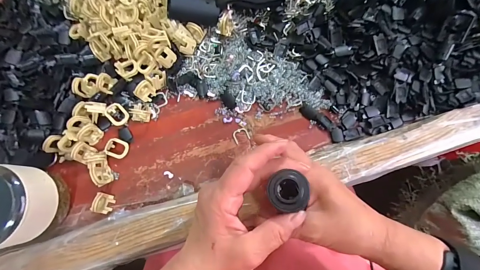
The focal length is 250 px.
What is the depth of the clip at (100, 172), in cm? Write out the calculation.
Endpoints: (96, 158), (105, 184)
Physical size ≈ 3.2 cm
Size in the image = √((105 − 96)² + (184 − 158)²) = 28 px
Distance = focal length × physical size ÷ size in the image = 250 × 3.2 ÷ 28 = 28.6 cm
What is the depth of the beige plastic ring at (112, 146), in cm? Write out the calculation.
Endpoints: (106, 143), (127, 153)
Physical size ≈ 2.8 cm
Size in the image = √((127 − 106)² + (153 − 143)²) = 23 px
Distance = focal length × physical size ÷ size in the image = 250 × 2.8 ÷ 23 = 30.4 cm
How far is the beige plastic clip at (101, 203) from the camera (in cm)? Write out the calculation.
Endpoints: (91, 203), (113, 209)
Physical size ≈ 2.5 cm
Size in the image = √((113 − 91)² + (209 − 203)²) = 23 px
Distance = focal length × physical size ÷ size in the image = 250 × 2.5 ÷ 23 = 27.2 cm
